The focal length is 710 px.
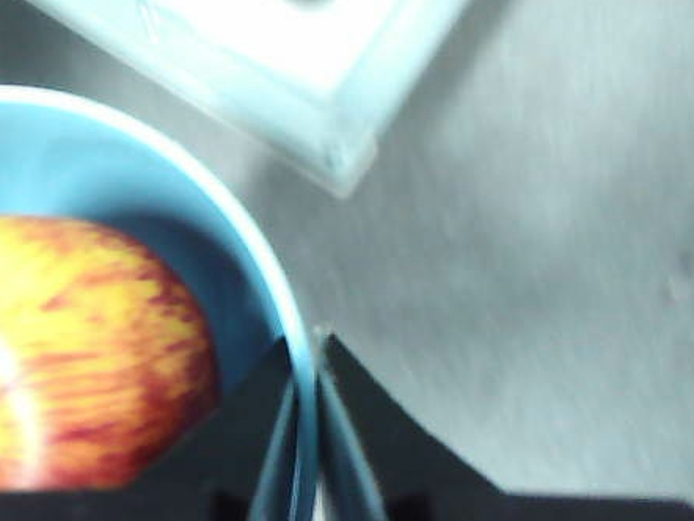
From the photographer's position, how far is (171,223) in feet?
0.489

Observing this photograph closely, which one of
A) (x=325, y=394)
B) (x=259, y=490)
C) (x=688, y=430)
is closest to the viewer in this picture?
(x=259, y=490)

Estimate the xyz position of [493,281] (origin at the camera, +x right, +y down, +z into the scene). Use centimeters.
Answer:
(5.1, 0.7, 25.0)

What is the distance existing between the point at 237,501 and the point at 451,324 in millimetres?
185

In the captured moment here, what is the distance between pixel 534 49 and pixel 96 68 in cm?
16.9

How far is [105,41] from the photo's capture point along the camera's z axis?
0.276 metres

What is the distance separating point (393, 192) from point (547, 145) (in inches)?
2.22

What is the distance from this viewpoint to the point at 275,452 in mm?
92

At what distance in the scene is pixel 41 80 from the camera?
0.278 metres

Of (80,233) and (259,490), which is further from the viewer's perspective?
(80,233)

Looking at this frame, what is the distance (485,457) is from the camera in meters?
0.245

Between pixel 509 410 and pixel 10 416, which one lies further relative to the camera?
pixel 509 410

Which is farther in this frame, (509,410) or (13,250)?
(509,410)

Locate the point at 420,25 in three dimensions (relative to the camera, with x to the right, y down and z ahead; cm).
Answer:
(2.7, -8.8, 26.2)

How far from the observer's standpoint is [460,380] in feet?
0.815

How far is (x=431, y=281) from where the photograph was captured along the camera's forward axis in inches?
9.95

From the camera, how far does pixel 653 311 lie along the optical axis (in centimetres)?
24.3

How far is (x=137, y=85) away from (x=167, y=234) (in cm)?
14.3

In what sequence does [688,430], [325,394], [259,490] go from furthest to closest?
[688,430] > [325,394] > [259,490]

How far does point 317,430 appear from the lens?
0.380ft

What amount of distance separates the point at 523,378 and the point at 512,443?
2.2cm

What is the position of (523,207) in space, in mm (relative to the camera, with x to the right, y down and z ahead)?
(62, -19, 251)

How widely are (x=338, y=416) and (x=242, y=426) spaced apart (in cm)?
1.4
